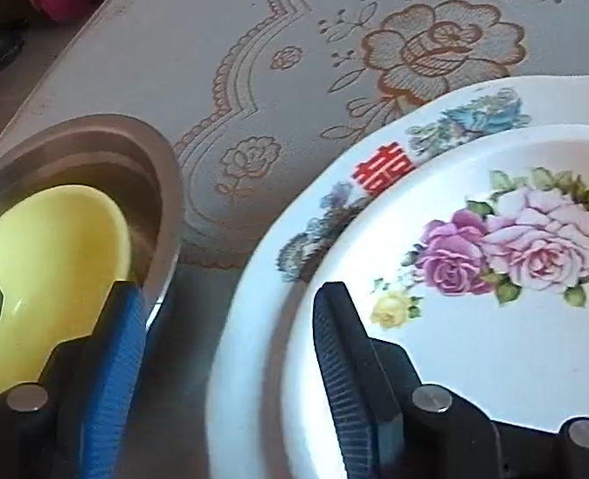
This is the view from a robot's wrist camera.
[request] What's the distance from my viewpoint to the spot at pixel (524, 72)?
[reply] The camera is 9.1in from the spot at pixel (524, 72).
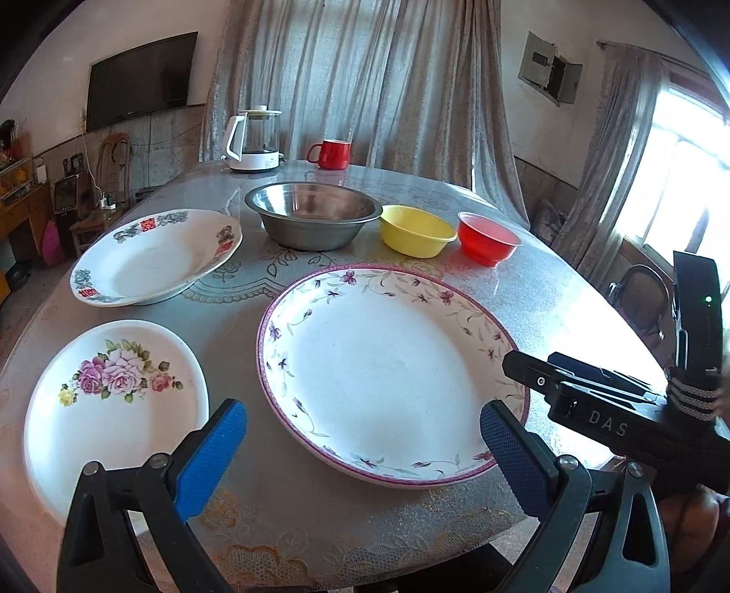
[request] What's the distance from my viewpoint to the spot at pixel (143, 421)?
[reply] The camera is 4.9in from the spot at pixel (143, 421).
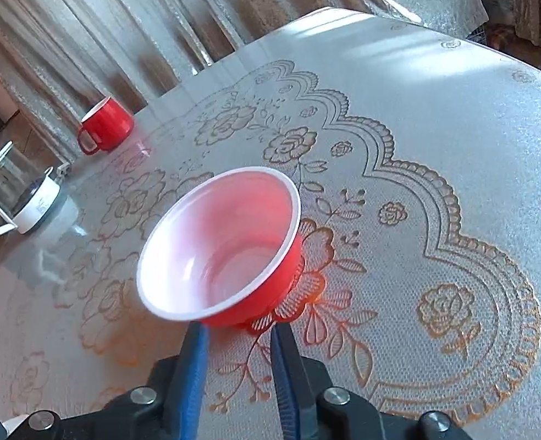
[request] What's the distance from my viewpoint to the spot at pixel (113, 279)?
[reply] The camera is 12.3in from the spot at pixel (113, 279).
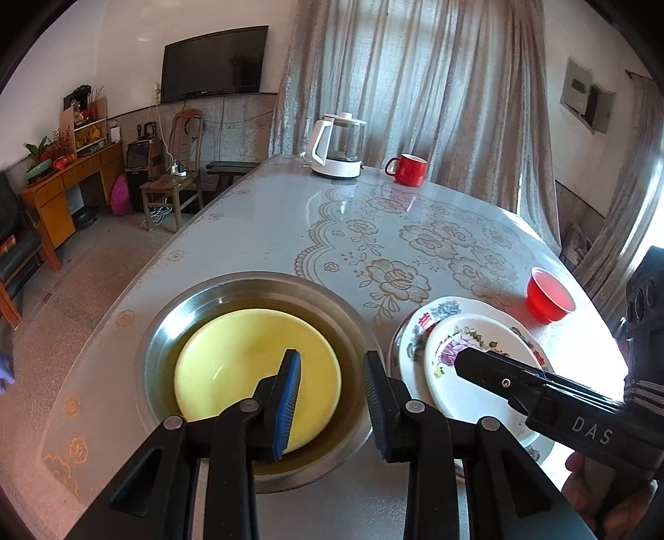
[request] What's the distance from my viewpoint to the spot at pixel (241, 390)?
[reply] The camera is 7.3in from the spot at pixel (241, 390).
